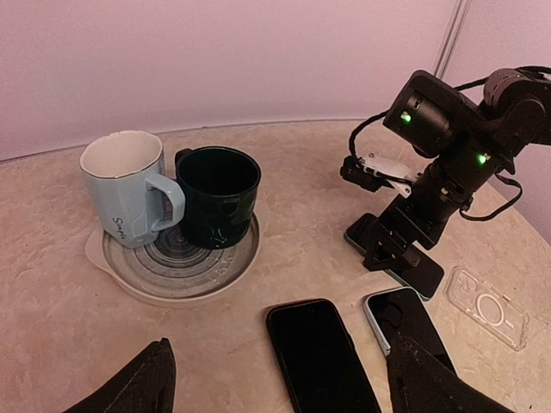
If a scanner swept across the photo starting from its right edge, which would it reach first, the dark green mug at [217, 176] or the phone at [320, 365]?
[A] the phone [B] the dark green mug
[A]
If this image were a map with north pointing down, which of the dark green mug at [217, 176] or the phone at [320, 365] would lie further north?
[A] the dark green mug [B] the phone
[B]
